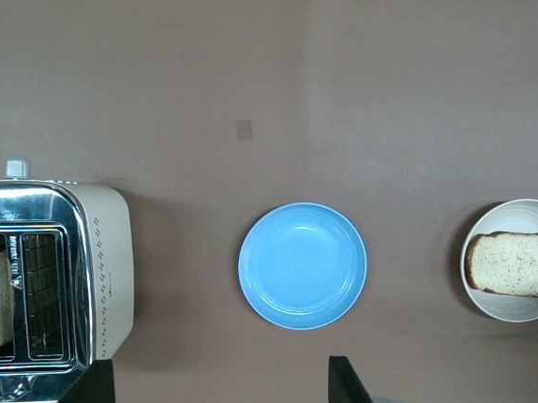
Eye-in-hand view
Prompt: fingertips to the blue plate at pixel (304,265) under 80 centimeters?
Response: yes

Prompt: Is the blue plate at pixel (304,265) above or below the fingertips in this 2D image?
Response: In the 2D image, the blue plate at pixel (304,265) is above the fingertips.

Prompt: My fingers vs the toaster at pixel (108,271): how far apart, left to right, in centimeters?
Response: Roughly 15.9 centimeters left for the toaster at pixel (108,271).

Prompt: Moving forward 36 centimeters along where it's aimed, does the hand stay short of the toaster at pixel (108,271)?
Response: no

